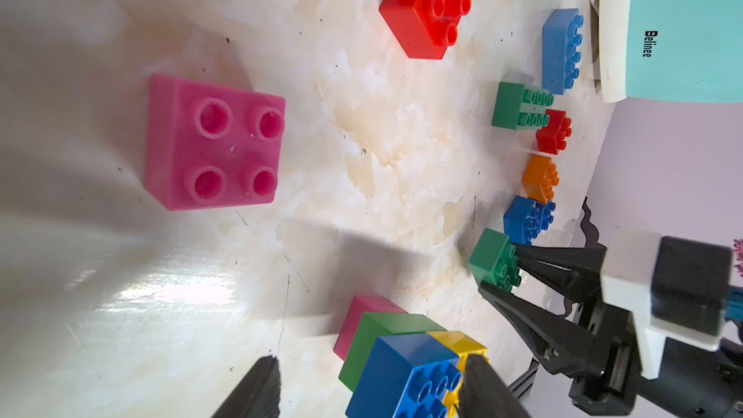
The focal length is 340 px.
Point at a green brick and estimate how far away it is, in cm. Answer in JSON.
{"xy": [493, 263], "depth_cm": 25.2}
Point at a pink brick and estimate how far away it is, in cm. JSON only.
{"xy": [216, 129], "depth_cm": 8.5}
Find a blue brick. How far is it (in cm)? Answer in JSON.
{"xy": [409, 376], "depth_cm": 12.3}
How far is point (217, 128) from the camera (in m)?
0.086
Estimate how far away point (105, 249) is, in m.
0.093
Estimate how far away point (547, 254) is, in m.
0.263
